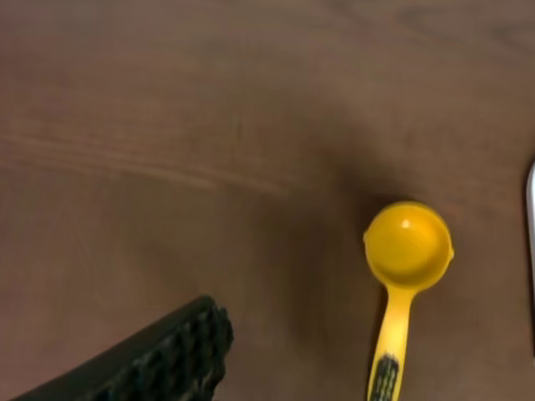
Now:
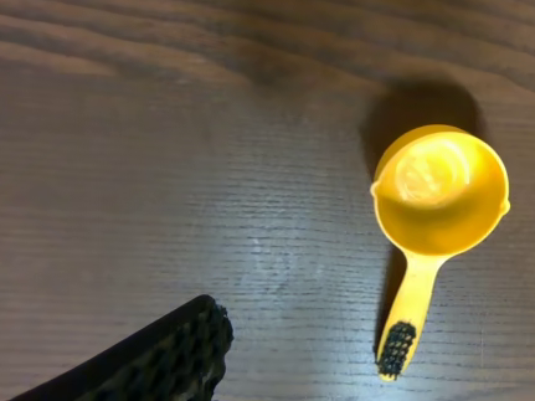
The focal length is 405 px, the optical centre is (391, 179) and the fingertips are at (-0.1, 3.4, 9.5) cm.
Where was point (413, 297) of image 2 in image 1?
[394, 330]
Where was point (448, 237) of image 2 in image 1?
[416, 279]
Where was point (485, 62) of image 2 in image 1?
[431, 189]
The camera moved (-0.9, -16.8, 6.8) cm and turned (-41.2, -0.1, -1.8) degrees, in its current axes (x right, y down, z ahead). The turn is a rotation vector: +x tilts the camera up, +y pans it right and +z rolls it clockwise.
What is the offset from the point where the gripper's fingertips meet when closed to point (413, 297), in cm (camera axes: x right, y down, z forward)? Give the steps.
In image 1: (394, 330)
Lens distortion: small
Without the rotation = (394, 330) rotated by (41.2, 0.1, 1.8) degrees = (395, 26)
Shift in y = 26 - 297 = -271 px
Pixels from centre = 26 - 179 = -153 px
Depth = (focal length * move down - pixels from centre * move ahead) / shift = (405 * (-16.8) - (-153) * 6.8) / (-271) = (-6804 - (-1040.4)) / (-271) = -5763.6 / (-271) = 21.3 cm
Right of the camera = (x - centre x) * depth / focal length = (413 - 391) * 21.3 / 405 = 1.2 cm
Down from the camera = (y - centre y) * depth / focal length = (297 - 179) * 21.3 / 405 = 6.2 cm
Offset = (right, down, depth) - fingertips = (1.2, 6.2, 21.3) - (-0.1, 3.4, 9.5) = (1.3, 2.8, 11.8) cm
Would closing now pinch that exact spot? no
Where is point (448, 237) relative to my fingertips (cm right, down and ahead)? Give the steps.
In image 1: (416, 279)
Lens distortion: small
Without the rotation = (416, 279) rotated by (41.2, 0.1, 1.8) degrees = (421, -29)
Shift in y = -29 - 237 = -266 px
Pixels from centre = -29 - 179 = -208 px
Depth = (focal length * move down - pixels from centre * move ahead) / shift = (405 * (-16.8) - (-208) * 6.8) / (-266) = (-6804 - (-1414.4)) / (-266) = -5389.6 / (-266) = 20.3 cm
Right of the camera = (x - centre x) * depth / focal length = (448 - 391) * 20.3 / 405 = 2.9 cm
Down from the camera = (y - centre y) * depth / focal length = (237 - 179) * 20.3 / 405 = 2.9 cm
Offset = (right, down, depth) - fingertips = (2.9, 2.9, 20.3) - (-0.1, 3.4, 9.5) = (3.0, -0.5, 10.8) cm
Would closing now pinch that exact spot? no
